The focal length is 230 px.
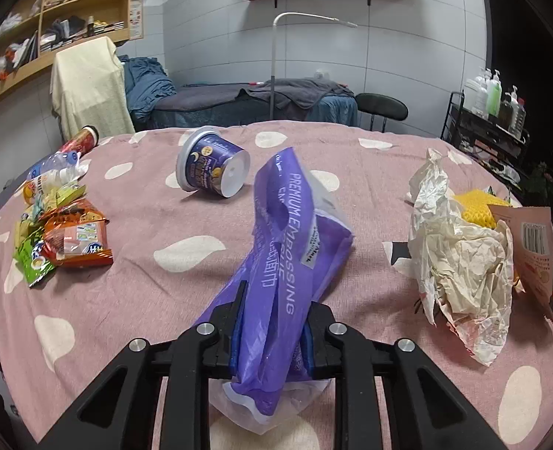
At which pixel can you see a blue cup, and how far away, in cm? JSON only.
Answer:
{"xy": [213, 165], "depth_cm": 24.6}

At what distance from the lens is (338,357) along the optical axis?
0.217 ft

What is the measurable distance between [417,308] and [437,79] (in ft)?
4.570

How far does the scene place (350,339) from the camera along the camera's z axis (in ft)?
0.230

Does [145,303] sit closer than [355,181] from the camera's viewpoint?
Yes

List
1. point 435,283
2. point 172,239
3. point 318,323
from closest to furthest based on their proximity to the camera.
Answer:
point 318,323
point 435,283
point 172,239

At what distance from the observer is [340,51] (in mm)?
1092

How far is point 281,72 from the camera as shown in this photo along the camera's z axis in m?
1.411

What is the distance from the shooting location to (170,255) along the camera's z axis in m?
0.184

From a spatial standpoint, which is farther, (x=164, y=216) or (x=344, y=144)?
(x=344, y=144)

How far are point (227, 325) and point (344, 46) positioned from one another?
5.192ft

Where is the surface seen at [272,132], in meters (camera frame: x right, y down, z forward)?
(-0.008, -0.193, 0.448)

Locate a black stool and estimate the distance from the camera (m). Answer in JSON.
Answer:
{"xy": [381, 106], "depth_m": 1.068}

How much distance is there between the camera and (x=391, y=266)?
0.153m

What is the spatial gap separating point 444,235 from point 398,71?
1.366 metres

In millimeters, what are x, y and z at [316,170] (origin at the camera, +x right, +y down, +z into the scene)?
(59, -81, 326)

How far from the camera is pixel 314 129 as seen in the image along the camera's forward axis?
439 mm

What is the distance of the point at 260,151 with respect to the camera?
39.3 centimetres

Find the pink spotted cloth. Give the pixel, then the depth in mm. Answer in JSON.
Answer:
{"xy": [161, 306], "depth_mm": 158}

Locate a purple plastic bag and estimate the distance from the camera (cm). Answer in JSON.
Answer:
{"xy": [290, 239], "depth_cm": 9.7}

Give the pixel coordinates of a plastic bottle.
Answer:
[58,165]

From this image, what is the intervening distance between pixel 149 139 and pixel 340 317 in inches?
23.29
